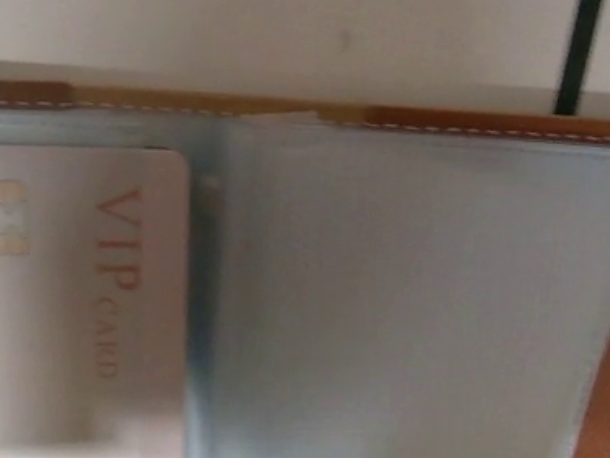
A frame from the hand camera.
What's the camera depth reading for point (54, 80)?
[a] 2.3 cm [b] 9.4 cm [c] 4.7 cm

b

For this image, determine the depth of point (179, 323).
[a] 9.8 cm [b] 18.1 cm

a

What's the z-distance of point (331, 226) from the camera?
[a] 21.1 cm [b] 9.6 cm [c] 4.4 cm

b

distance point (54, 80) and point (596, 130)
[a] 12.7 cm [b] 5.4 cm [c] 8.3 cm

c

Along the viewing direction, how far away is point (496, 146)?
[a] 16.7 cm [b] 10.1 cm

b

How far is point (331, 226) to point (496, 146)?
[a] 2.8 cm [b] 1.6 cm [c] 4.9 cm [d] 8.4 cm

a

